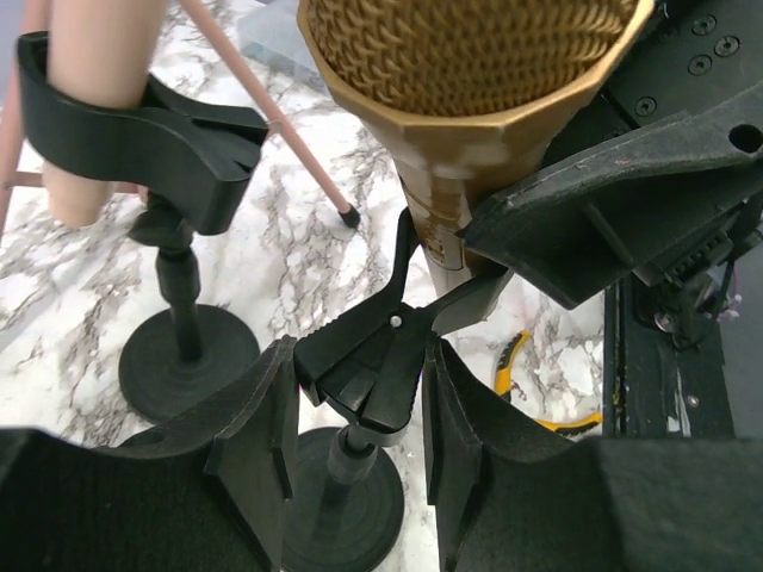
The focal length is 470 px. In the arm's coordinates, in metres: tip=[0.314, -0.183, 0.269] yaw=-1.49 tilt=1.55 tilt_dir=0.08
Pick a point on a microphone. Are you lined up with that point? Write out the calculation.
Microphone: at (467, 86)
Spot straight below the gripper: (364, 351)
Error right in the picture ≈ 0.003 m
Error up in the picture ≈ 0.000 m
Picture right, in the arm's axes = (cos(yaw), sin(yaw)) = (cos(-1.49), sin(-1.49)) = (0.081, -0.997)
Picture up, in the arm's axes = (-sin(yaw), cos(yaw)) = (0.997, 0.081)
Move = error right × picture right + error up × picture up = 0.003 × (0.081, -0.997) + 0.000 × (0.997, 0.081) = (0.000, -0.003) m
Goal = tip + move = (0.314, -0.183) + (0.000, -0.003) = (0.314, -0.186) m
Length of the move = √(0.000² + (-0.003)²) = 0.003 m
Lined up (within 0.02 m)? 0.003 < 0.02, so yes
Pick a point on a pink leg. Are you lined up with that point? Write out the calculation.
Pink leg: at (314, 169)
Spot straight below the gripper: (364, 351)
Error right in the picture ≈ -0.029 m
Error up in the picture ≈ 0.294 m
Picture right, in the arm's axes = (cos(yaw), sin(yaw)) = (cos(-1.49), sin(-1.49)) = (0.081, -0.997)
Picture up, in the arm's axes = (-sin(yaw), cos(yaw)) = (0.997, 0.081)
Move = error right × picture right + error up × picture up = -0.029 × (0.081, -0.997) + 0.294 × (0.997, 0.081) = (0.291, 0.053) m
Goal = tip + move = (0.314, -0.183) + (0.291, 0.053) = (0.605, -0.130) m
Length of the move = √(0.291² + 0.053²) = 0.296 m
Lined up (within 0.02 m)? 0.296 ≥ 0.02, so no
